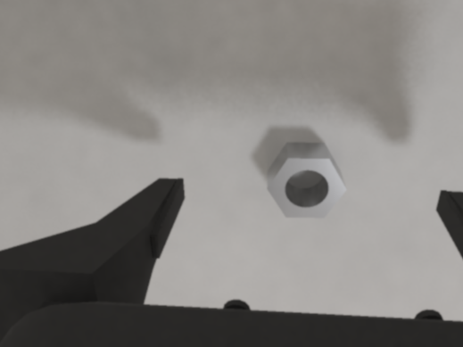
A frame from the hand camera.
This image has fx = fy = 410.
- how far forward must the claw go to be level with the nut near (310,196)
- About 1.8 cm.
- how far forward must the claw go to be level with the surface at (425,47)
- About 2.7 cm.
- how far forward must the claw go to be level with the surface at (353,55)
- About 2.6 cm.
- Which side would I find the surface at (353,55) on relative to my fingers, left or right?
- The answer is right.
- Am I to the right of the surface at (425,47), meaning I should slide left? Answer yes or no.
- no
